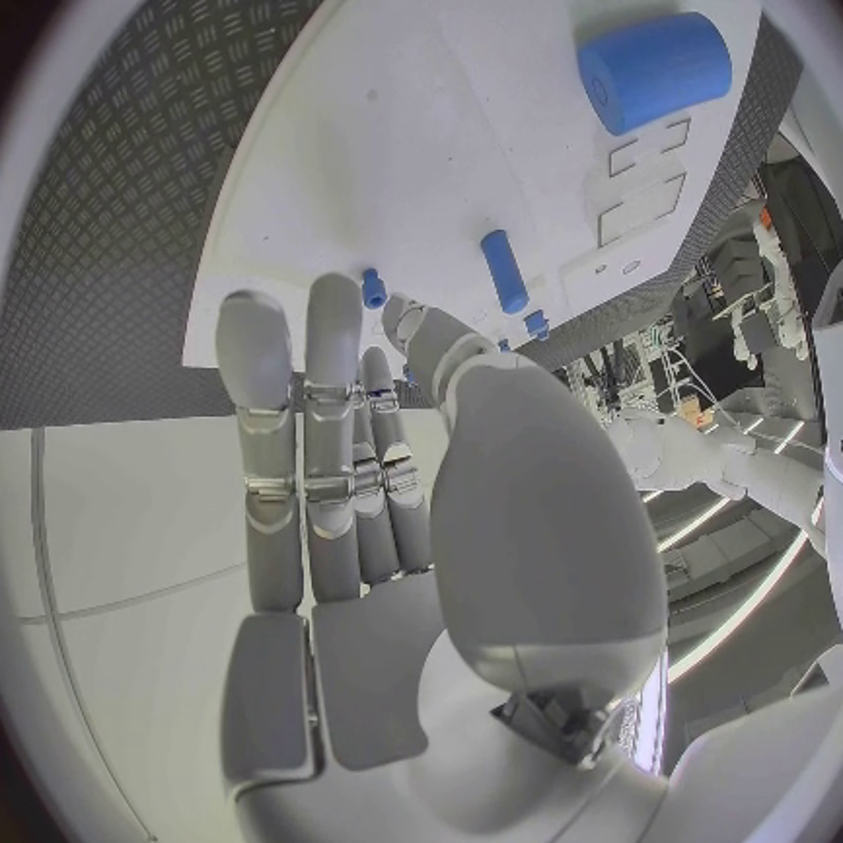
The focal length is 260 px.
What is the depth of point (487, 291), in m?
0.212
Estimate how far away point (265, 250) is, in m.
0.097
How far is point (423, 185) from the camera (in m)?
0.103
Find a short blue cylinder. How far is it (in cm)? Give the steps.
Location: (513, 294)
Endpoints: (491, 231), (518, 313)
Size in pixels = √((518 - 491)² + (313 - 231)²) = 86 px
Actual size ≈ 4.3 cm
Depth = focal length · actual size / size in pixels = 260 · 4.3 / 86 = 13.0 cm
